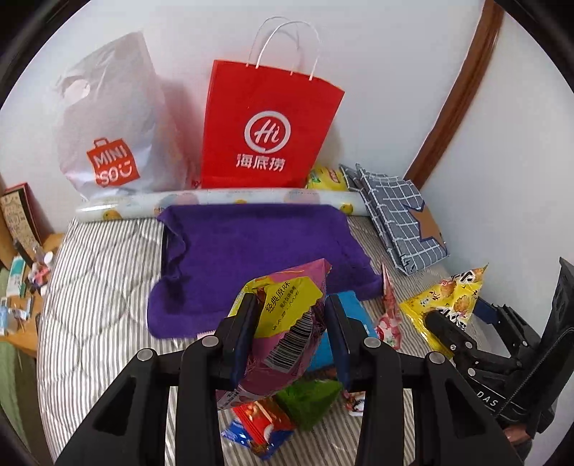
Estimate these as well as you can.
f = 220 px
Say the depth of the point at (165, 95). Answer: 31.3 centimeters
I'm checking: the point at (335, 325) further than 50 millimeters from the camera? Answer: Yes
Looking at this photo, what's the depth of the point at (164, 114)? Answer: 27.7 centimeters
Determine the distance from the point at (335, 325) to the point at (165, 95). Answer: 48.1 centimeters
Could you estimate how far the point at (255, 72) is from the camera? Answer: 26.7 centimeters
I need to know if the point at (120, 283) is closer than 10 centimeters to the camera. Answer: No
